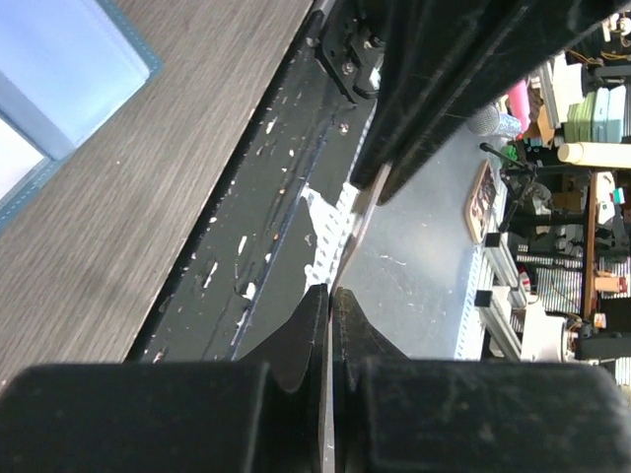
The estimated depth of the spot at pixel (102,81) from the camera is 0.21m.
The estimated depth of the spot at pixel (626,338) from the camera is 0.84m.
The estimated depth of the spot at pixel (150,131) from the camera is 0.25m.
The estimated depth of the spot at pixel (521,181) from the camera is 0.84m.
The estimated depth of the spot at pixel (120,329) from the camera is 0.23m.
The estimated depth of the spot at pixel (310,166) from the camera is 0.36m.
